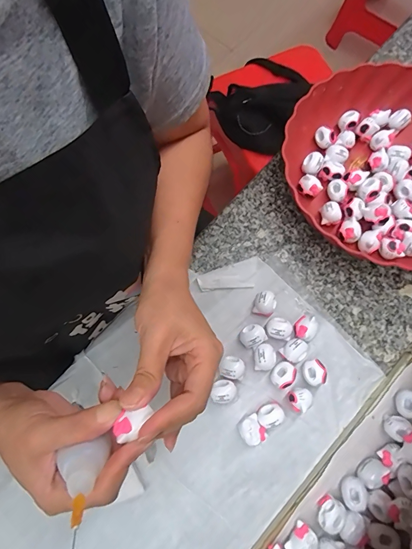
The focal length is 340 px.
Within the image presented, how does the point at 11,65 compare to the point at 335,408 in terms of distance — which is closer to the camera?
the point at 11,65

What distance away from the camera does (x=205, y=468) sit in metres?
0.320

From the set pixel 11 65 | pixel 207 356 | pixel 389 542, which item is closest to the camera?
pixel 11 65

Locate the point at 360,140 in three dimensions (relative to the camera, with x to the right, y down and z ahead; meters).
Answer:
(0.192, -0.167, 0.429)

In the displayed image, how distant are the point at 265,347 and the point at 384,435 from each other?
5.17 inches

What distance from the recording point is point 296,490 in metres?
0.317

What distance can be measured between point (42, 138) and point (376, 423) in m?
0.358

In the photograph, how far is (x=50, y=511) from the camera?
198 millimetres

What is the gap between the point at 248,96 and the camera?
0.702 meters

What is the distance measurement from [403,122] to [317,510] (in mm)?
434

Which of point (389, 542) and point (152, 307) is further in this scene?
point (389, 542)

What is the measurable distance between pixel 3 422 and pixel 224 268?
24.4 centimetres

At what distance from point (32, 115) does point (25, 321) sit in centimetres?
13.6

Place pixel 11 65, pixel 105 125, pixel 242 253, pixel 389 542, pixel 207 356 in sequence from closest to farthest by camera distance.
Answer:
pixel 11 65
pixel 105 125
pixel 207 356
pixel 389 542
pixel 242 253

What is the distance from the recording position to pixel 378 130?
16.08 inches

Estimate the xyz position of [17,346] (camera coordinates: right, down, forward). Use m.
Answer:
(-0.141, 0.054, 0.248)

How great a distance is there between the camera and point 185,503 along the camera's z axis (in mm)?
310

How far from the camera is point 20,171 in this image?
18.1 centimetres

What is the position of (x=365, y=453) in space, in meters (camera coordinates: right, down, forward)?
(0.144, 0.162, 0.311)

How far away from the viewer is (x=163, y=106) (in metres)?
0.270

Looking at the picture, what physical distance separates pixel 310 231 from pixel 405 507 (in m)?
0.267

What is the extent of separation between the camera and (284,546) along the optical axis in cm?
28.5
